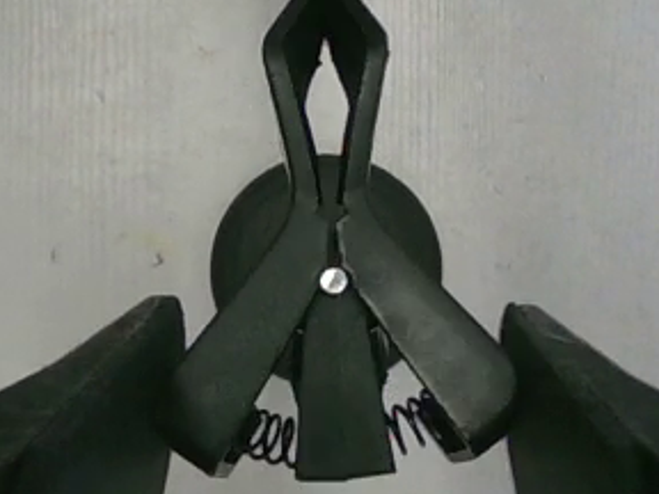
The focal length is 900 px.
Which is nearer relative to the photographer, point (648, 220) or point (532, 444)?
point (532, 444)

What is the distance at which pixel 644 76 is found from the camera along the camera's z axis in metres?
0.43

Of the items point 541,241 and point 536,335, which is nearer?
point 536,335

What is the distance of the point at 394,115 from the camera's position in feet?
1.42

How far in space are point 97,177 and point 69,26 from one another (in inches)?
2.90

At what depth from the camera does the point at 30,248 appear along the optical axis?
43.4 centimetres

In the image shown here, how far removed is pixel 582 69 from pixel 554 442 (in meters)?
0.35

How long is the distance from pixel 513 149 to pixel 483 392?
324 millimetres

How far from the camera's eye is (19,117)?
17.03 inches

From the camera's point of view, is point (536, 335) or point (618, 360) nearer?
point (536, 335)

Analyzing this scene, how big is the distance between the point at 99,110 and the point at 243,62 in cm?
7.3

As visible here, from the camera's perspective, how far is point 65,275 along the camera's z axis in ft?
1.43

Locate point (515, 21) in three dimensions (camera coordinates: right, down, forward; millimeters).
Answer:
(91, -110, 433)

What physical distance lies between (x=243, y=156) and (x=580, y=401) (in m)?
0.35

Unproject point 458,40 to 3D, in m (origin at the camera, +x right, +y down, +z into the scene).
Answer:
(0.063, -0.101, 0.433)

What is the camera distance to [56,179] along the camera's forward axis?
1.423ft

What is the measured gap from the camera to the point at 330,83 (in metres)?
0.43

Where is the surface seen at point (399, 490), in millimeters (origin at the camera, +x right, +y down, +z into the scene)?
(34, 117, 439)

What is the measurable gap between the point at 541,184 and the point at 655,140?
6.1 cm

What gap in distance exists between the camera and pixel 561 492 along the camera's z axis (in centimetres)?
10.7

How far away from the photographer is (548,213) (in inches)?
17.17
